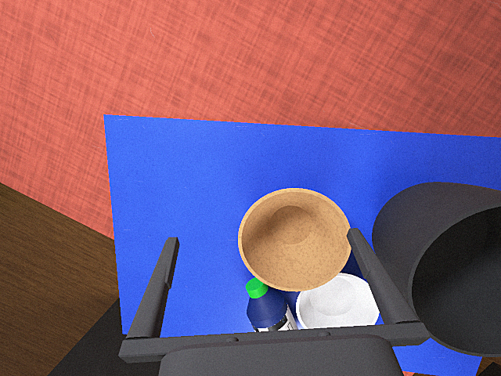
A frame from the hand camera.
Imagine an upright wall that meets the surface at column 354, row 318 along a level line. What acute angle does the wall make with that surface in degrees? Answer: Approx. 40 degrees.
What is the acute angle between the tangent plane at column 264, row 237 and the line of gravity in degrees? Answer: Approx. 37 degrees.
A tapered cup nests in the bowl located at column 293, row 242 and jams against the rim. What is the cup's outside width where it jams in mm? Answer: Approx. 129 millimeters.
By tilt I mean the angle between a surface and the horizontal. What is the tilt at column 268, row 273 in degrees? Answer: Approx. 64 degrees.
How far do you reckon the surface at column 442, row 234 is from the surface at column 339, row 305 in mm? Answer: Approx. 176 millimeters.
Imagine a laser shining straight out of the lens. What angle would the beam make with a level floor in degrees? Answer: Approx. 75 degrees.
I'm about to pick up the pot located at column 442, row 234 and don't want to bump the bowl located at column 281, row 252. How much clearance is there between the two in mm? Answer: Approx. 37 millimeters.
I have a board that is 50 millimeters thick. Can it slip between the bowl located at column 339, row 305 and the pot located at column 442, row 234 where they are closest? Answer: No.
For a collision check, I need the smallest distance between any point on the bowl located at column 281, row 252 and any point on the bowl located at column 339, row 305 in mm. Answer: Approx. 15 millimeters.
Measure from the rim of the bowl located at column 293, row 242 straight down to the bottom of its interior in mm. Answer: Approx. 54 millimeters.
